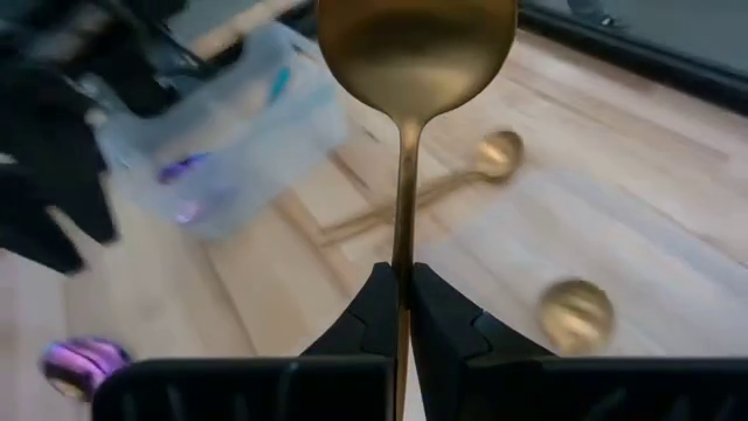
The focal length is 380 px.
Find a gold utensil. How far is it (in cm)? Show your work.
Location: (575, 315)
Edges: (560, 283), (594, 350)
Span in the image = √((594 − 560)² + (350 − 283)²) = 75 px
Physical span ≈ 4.3 cm
Distance = focal length × physical span / span in the image = 380 × 4.3 / 75 = 21.8 cm
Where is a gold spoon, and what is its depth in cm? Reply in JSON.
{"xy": [414, 52], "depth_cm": 10.1}
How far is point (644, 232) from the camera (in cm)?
25.0
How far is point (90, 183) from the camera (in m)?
0.179
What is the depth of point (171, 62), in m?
0.491
